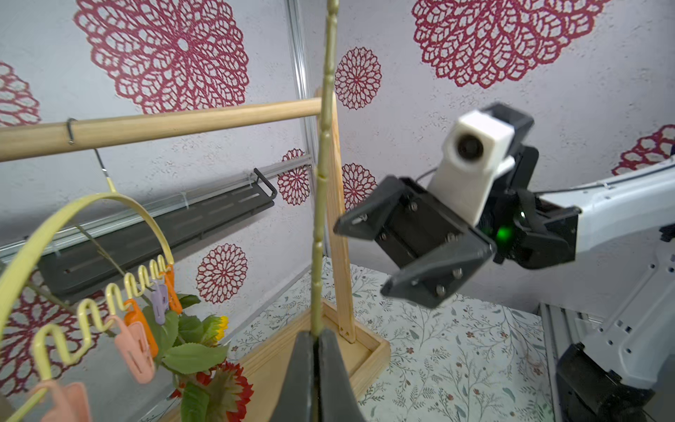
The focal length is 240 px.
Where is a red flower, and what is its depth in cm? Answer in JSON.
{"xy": [167, 47], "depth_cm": 53.7}
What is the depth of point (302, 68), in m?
0.85
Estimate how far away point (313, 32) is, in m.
0.81
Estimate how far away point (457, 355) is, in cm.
56.2
